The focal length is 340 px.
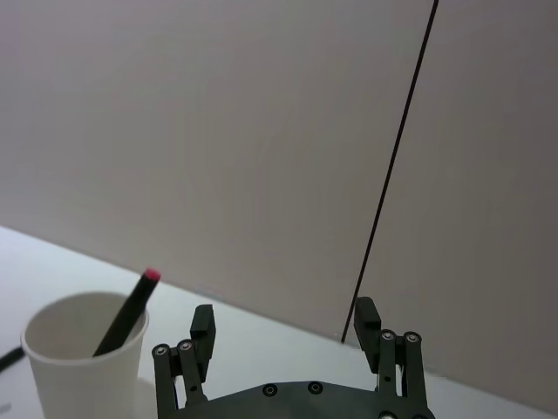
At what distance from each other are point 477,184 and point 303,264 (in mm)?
223

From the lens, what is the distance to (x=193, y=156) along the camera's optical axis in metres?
0.462

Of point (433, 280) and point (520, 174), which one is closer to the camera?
point (520, 174)

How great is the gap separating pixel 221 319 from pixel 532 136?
41.3 cm

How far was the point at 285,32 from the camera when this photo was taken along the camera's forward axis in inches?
14.80

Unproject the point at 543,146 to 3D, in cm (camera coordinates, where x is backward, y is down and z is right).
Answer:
(-32.1, -6.0, 25.1)

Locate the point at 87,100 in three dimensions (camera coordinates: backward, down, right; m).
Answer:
(-0.493, -0.158, -0.275)

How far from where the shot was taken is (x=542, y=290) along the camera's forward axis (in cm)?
36.1

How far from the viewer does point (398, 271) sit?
412 mm

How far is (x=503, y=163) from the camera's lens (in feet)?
1.110

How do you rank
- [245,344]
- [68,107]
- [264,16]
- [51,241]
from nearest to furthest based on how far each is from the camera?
[264,16] → [245,344] → [68,107] → [51,241]

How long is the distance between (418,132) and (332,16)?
150 mm

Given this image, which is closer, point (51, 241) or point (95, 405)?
point (95, 405)

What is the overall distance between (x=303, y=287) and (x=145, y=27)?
1.291 feet

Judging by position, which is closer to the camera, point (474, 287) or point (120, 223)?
point (474, 287)

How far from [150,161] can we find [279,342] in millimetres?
307

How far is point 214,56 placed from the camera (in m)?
0.411

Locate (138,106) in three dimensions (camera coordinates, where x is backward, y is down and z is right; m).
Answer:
(-0.468, -0.141, -0.191)

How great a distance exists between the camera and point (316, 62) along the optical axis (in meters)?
0.374

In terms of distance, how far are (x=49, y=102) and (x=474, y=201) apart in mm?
598

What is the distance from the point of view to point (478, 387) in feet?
1.381

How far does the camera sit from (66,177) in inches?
21.82

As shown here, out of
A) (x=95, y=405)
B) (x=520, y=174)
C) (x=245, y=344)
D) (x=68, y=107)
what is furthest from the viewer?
(x=68, y=107)
